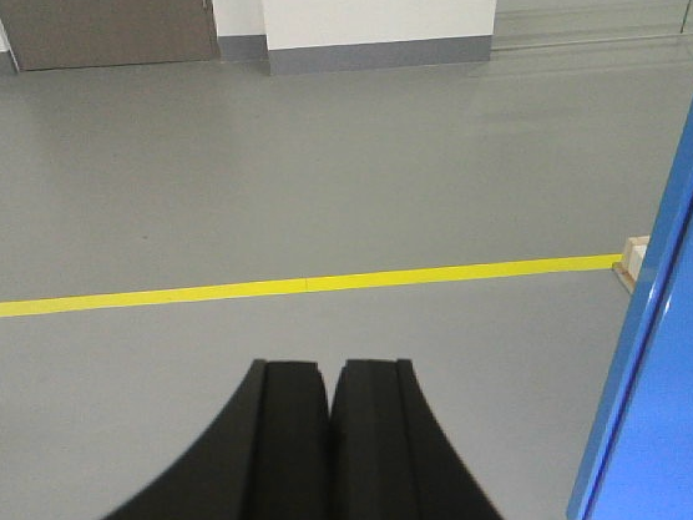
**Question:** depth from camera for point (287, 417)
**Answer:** ~0.11 m

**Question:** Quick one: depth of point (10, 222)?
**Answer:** ~1.89 m

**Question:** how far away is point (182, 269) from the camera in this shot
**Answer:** ~1.64 m

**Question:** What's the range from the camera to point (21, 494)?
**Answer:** ~1.12 m

